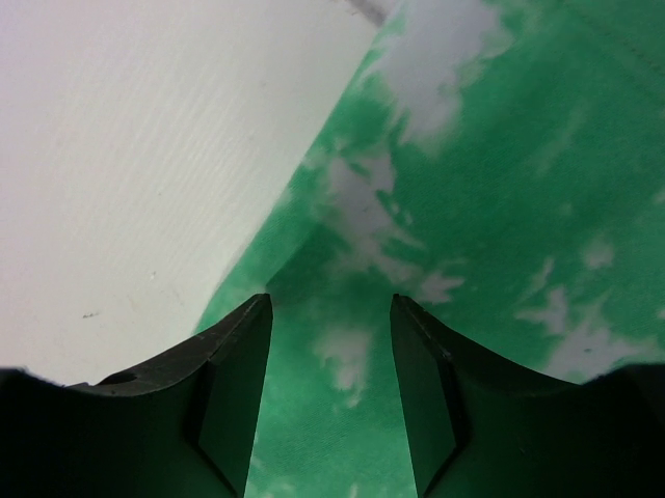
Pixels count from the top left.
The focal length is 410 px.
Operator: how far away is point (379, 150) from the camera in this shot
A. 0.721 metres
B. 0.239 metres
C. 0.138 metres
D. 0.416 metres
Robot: C.
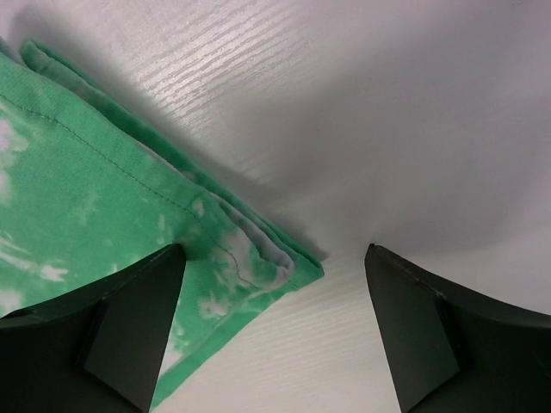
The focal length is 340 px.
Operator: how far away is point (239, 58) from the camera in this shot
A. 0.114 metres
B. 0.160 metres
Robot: A.
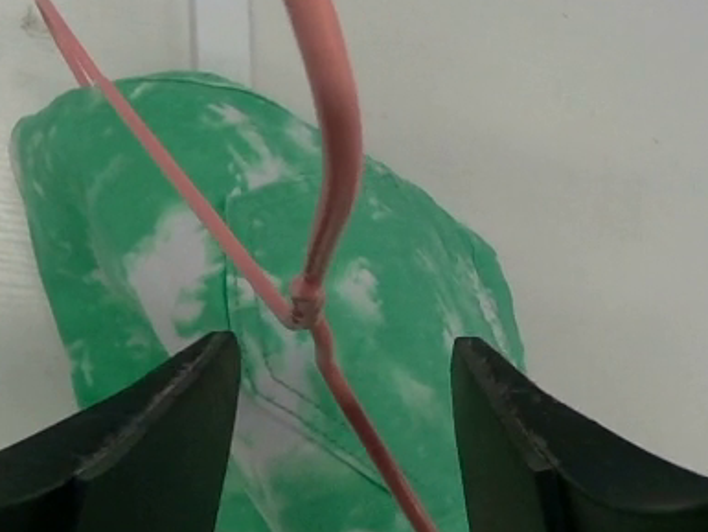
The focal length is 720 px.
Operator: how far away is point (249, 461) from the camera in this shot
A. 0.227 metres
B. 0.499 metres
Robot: A.
